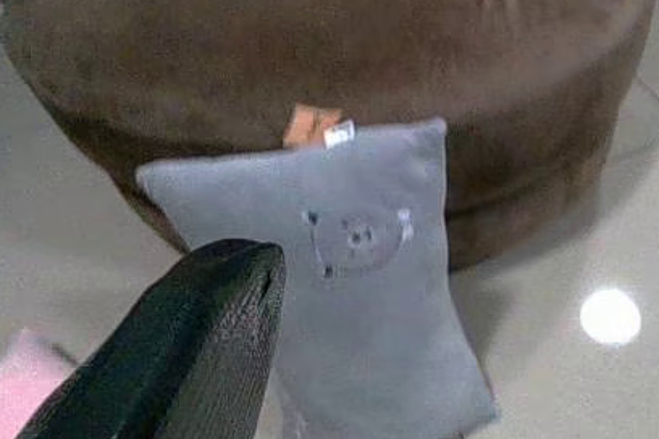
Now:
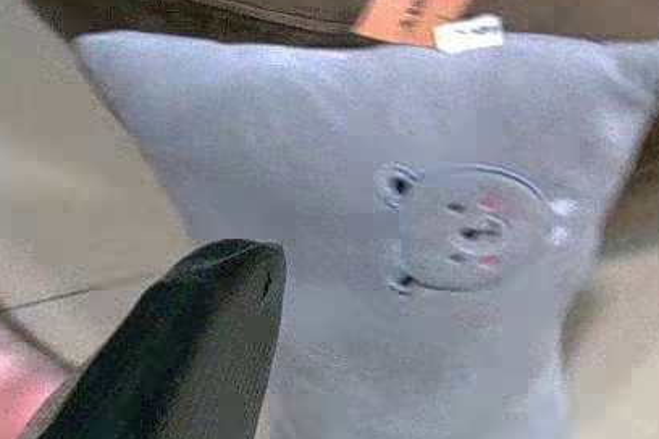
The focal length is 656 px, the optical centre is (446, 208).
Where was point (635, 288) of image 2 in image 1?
[532, 283]
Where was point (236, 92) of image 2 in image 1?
[222, 184]
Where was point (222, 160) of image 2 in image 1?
[219, 221]
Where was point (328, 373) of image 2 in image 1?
[299, 341]
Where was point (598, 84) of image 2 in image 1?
[405, 147]
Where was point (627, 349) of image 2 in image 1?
[529, 326]
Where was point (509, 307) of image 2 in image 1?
[393, 279]
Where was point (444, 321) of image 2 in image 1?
[356, 293]
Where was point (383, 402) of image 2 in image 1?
[337, 357]
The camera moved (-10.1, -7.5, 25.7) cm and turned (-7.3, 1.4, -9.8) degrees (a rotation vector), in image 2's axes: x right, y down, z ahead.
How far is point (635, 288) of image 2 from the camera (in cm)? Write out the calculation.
Same point in image 1: (532, 283)
Lens distortion: small
With the camera's turn undone = (532, 283) rotated by (7.3, -1.4, 9.8) degrees = (508, 211)
Parallax in x = 508 - 635 = -127 px
Pixels from centre = 508 - 446 = 62 px
Depth = (focal length * move right - pixels from centre * move ahead) / parallax = (656 * (-10.1) - 62 * 25.7) / (-127) = (-6625.6 - 1593.4) / (-127) = -8219 / (-127) = 64.7 cm
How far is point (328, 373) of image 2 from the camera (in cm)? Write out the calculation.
Same point in image 1: (299, 341)
Lens distortion: small
With the camera's turn undone = (299, 341) rotated by (7.3, -1.4, 9.8) degrees = (271, 229)
Parallax in y = 229 - 373 = -144 px
Pixels from centre = 229 - 208 = 21 px
Depth = (focal length * move down - pixels from centre * move ahead) / parallax = (656 * (-7.5) - 21 * 25.7) / (-144) = (-4920 - 539.7) / (-144) = -5459.7 / (-144) = 37.9 cm
